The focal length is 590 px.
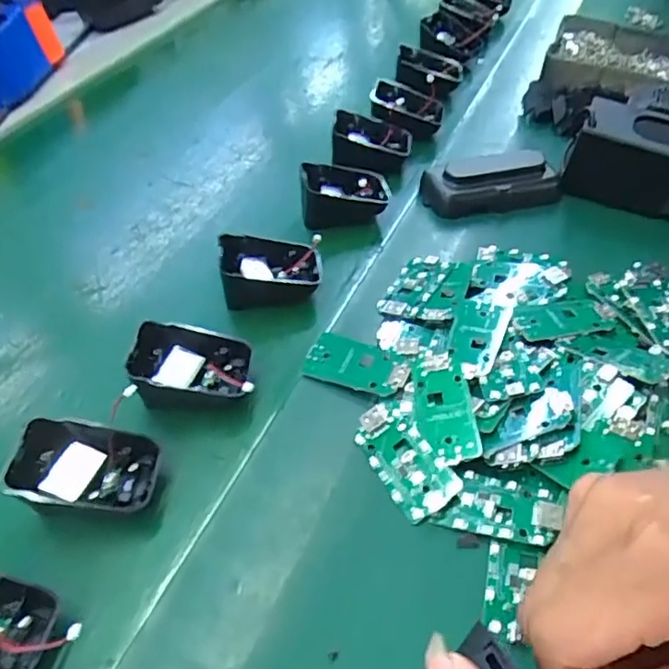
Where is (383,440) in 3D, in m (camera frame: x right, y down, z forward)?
(0.027, 0.057, 0.321)

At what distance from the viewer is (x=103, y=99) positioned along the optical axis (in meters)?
0.716

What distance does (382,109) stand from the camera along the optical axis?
52.1 centimetres

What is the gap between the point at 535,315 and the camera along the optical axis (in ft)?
1.207

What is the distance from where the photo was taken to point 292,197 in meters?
0.502

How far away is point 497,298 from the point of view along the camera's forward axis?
38.6 centimetres

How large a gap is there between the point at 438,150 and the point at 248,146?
17.6 centimetres

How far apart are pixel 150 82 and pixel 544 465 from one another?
710mm

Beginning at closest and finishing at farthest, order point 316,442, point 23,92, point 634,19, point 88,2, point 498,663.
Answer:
1. point 498,663
2. point 316,442
3. point 23,92
4. point 634,19
5. point 88,2

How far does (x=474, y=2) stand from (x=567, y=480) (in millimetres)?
624

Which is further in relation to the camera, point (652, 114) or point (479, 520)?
point (652, 114)

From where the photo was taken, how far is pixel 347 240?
466mm

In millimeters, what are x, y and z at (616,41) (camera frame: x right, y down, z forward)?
(288, -299, 605)

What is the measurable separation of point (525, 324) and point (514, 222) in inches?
5.06

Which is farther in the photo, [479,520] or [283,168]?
[283,168]

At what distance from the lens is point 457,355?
1.142 ft

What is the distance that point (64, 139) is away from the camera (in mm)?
677

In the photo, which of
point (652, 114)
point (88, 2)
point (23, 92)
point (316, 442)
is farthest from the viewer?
point (88, 2)

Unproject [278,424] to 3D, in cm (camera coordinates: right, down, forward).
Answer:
(-3.2, 5.1, 33.7)

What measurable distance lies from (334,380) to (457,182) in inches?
7.89

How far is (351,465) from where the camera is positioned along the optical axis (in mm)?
316

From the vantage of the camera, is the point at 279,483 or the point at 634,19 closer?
the point at 279,483

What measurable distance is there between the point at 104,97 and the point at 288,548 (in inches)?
25.05
